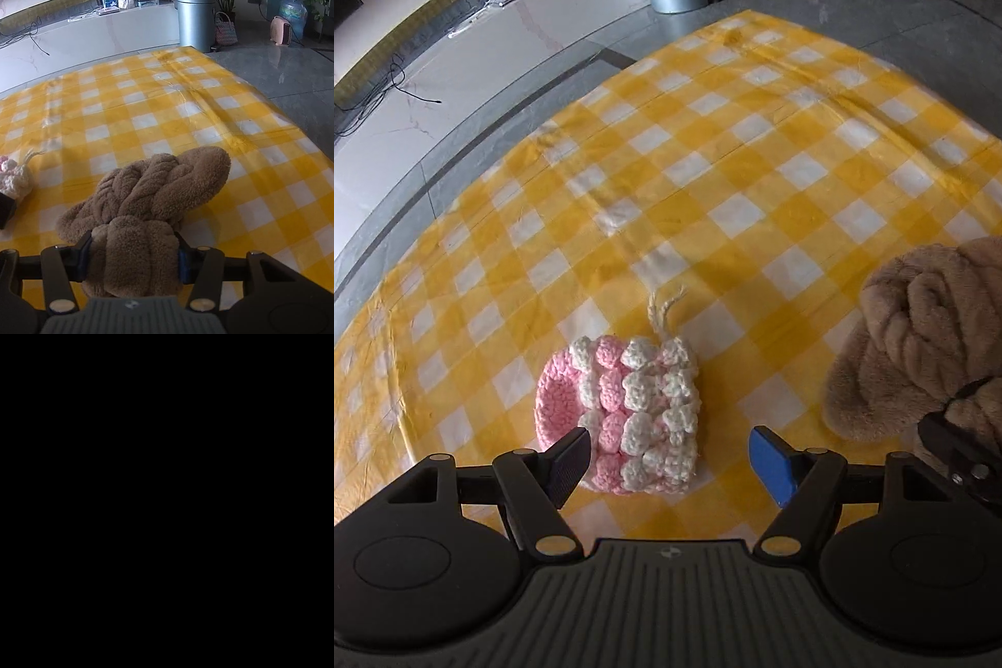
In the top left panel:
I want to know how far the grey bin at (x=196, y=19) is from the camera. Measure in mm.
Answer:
1251 mm
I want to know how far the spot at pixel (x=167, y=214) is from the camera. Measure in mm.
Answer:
122 mm
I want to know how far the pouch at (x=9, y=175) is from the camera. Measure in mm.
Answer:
198 mm
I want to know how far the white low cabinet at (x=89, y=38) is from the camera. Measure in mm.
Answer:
1301 mm
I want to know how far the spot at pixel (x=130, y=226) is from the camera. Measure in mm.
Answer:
111 mm
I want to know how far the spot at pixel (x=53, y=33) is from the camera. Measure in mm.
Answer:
1181 mm
